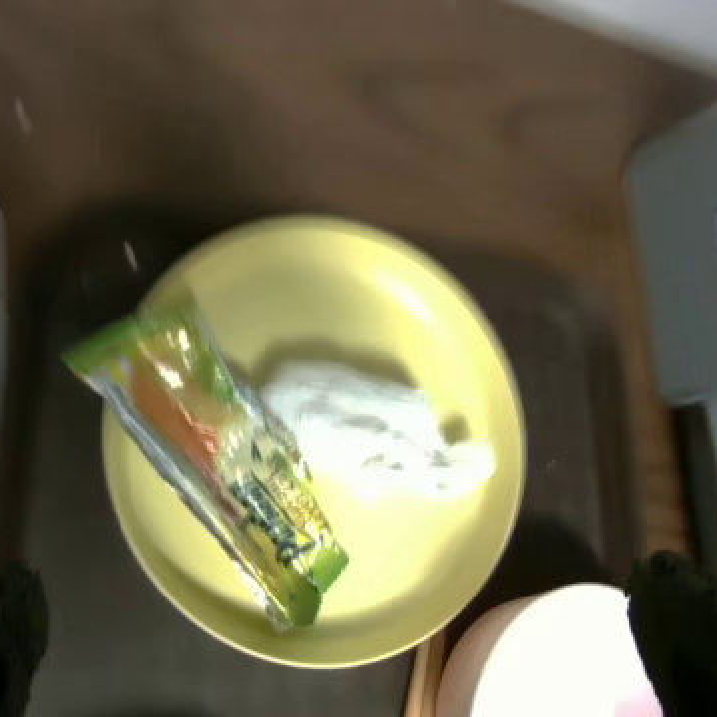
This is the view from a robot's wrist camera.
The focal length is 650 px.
open gripper how much for the white tissue, in cm? Roughly is fine.

5 centimeters

What's the distance to the white tissue from the camera position, in cm? Roughly is fine.

26 centimeters

what is distance between the plate seen at (x=313, y=289) and the white tissue seen at (x=361, y=419)
(Unit: cm) Roughly is fine.

7 centimeters

Tell me the distance from the viewpoint to the plate. (Unit: cm) Roughly is fine.

29 centimeters

